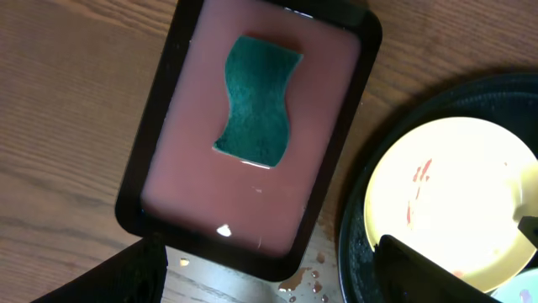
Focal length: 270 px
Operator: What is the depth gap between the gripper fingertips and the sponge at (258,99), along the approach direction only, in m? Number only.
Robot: 0.187
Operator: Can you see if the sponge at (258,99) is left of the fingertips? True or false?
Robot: true
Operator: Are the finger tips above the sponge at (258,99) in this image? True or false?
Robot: false
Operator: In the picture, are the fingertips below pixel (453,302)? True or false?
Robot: false
